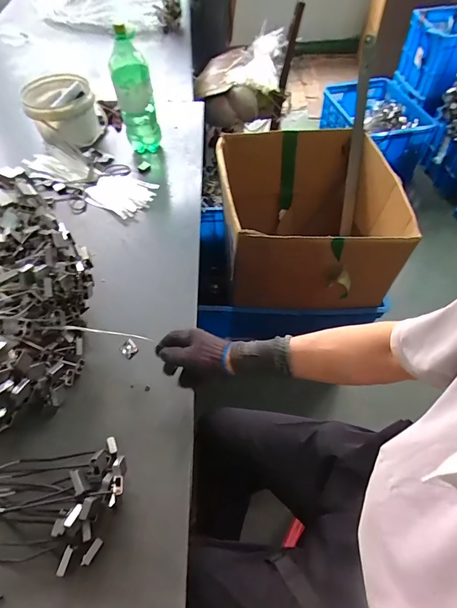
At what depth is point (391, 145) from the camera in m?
2.141

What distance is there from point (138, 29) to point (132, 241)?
6.965 ft

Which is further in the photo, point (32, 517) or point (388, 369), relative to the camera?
point (32, 517)

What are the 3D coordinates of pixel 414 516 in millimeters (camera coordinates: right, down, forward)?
(169, 193, 330)

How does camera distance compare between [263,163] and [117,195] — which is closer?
[117,195]

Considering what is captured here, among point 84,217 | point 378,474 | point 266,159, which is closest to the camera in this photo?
point 378,474

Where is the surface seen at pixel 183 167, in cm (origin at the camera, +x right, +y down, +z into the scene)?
(-14.1, -42.9, 114.5)

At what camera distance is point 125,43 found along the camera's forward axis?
93.2 cm

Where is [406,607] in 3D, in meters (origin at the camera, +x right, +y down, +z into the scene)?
(0.159, 0.271, 0.325)

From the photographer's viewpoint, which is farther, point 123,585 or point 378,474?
point 123,585

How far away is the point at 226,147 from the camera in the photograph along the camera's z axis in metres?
1.161

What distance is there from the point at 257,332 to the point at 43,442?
0.747 meters

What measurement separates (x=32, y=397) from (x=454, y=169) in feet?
8.043

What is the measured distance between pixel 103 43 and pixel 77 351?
1.948m

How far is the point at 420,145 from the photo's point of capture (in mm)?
2262

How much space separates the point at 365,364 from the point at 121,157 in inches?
42.37

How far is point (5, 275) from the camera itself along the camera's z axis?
1.973 ft

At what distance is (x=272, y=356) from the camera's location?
0.539 meters

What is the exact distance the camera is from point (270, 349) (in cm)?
54.2

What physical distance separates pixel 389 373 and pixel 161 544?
0.415 metres

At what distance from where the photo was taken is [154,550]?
0.537 m

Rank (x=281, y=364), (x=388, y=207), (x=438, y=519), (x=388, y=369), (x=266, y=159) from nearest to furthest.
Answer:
1. (x=438, y=519)
2. (x=388, y=369)
3. (x=281, y=364)
4. (x=388, y=207)
5. (x=266, y=159)

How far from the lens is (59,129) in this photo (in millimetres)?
1118
